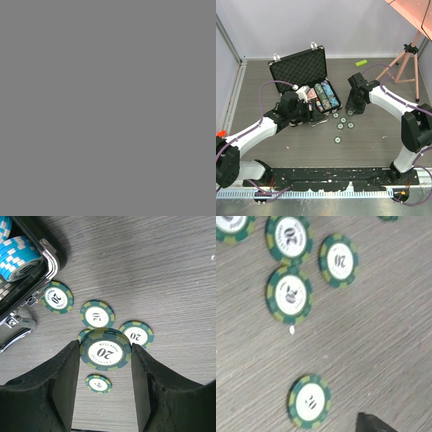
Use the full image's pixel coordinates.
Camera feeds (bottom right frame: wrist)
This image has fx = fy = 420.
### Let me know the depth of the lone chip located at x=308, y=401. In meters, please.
0.303 m

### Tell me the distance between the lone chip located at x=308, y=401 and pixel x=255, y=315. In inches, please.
3.0 in

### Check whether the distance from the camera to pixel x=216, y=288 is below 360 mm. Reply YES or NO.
YES

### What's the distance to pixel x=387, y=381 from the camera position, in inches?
14.5 in

